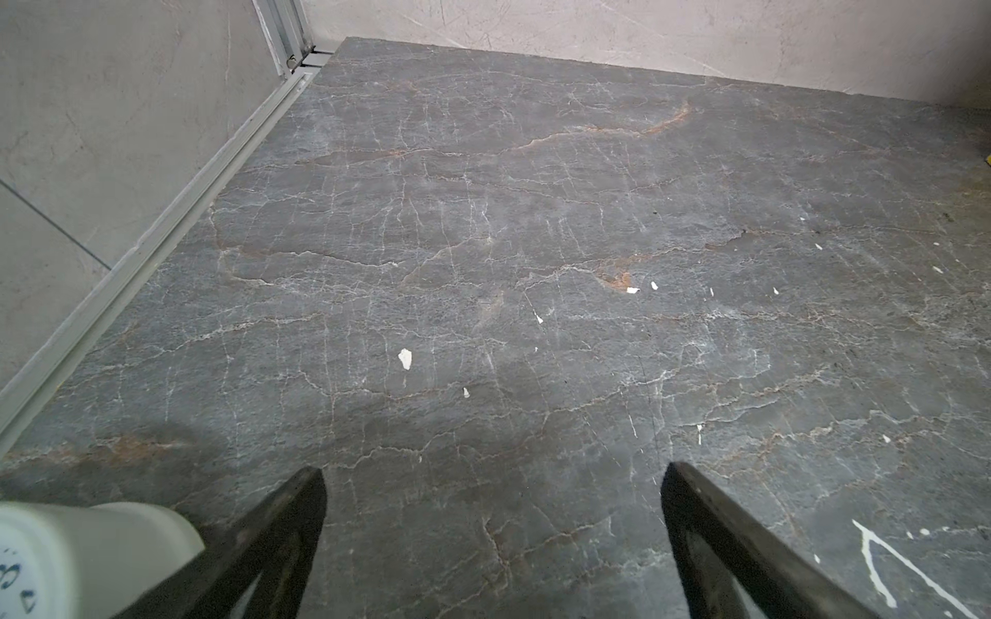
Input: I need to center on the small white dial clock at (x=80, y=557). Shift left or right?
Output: My answer: left.
